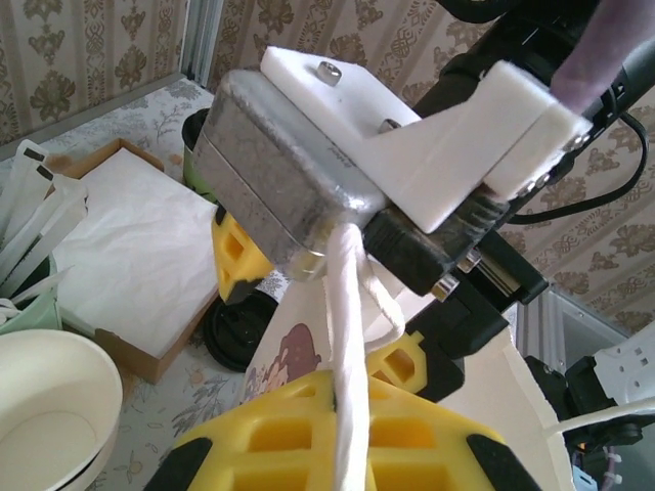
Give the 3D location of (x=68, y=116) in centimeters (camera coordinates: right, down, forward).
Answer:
(-37.6, -18.6, 56.4)

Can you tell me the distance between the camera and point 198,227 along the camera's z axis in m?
0.46

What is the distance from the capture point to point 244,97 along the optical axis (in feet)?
0.29

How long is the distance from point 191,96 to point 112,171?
278 millimetres

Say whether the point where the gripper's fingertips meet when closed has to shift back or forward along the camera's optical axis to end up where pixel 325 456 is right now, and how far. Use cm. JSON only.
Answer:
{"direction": "back", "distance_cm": 3.5}

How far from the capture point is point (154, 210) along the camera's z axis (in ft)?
1.48

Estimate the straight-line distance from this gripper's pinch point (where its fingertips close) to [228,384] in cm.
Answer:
34.6

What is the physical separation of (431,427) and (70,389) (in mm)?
283

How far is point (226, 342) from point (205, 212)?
0.16 m

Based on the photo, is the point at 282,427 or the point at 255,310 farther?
the point at 255,310

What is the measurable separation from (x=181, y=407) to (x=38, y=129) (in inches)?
16.87

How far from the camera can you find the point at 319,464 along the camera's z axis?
0.187ft

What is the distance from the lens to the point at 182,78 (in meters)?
0.72

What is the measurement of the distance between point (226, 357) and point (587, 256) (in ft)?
2.09

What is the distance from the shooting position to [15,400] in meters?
0.26

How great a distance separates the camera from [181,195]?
0.48m

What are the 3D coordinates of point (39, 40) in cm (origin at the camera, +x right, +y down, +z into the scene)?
(-34.2, -24.1, 46.3)

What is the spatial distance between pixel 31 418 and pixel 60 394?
0.105ft

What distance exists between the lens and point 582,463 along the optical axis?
52.3 cm

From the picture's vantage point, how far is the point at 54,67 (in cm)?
50.1

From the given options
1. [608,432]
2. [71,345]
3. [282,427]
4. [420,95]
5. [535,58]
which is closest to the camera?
[282,427]

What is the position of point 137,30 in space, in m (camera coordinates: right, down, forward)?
(-0.291, -0.325, 0.594)

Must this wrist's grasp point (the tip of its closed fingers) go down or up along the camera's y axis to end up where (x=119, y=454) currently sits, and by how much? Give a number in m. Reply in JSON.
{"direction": "down", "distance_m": 0.142}

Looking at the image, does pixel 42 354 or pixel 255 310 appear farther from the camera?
pixel 255 310

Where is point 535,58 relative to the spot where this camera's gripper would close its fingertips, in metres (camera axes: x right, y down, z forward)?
(0.067, -0.098, 0.040)

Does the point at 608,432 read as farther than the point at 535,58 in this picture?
Yes

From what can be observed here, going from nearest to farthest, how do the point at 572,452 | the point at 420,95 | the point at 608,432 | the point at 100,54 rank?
1. the point at 608,432
2. the point at 572,452
3. the point at 100,54
4. the point at 420,95
